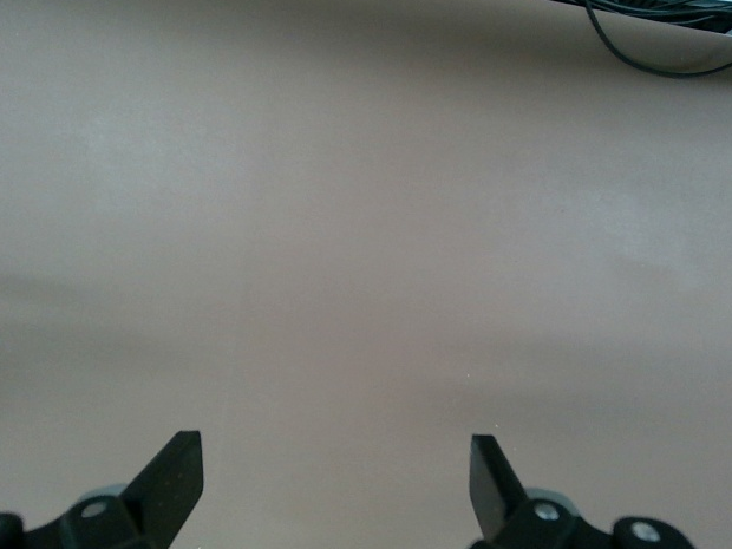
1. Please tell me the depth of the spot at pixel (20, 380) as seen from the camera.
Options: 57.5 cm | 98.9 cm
57.5 cm
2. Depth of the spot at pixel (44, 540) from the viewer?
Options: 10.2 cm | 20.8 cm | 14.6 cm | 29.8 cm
10.2 cm
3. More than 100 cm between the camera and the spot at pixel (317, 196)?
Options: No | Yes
No
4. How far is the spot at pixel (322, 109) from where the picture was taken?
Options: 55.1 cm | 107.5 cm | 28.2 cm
55.1 cm
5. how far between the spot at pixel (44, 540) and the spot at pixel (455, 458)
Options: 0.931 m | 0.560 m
0.560 m
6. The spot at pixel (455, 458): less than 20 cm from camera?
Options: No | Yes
No
